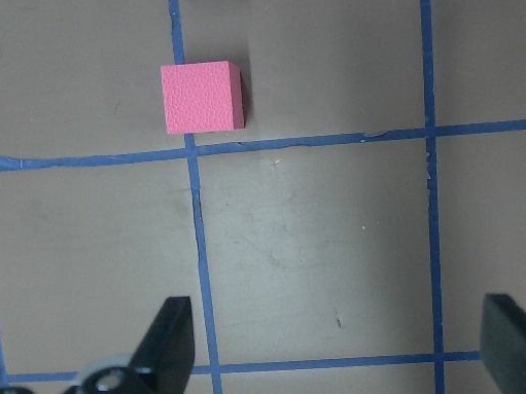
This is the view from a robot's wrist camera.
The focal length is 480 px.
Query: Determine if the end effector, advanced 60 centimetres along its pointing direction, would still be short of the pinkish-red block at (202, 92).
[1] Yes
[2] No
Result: [2] No
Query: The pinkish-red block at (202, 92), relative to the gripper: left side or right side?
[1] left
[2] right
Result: [1] left
